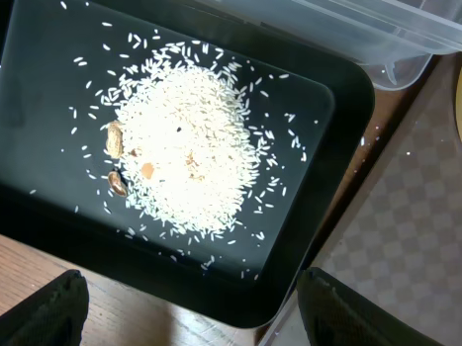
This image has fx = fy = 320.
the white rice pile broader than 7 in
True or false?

false

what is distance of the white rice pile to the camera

9.6 in

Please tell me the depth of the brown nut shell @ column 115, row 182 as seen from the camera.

10.0 in

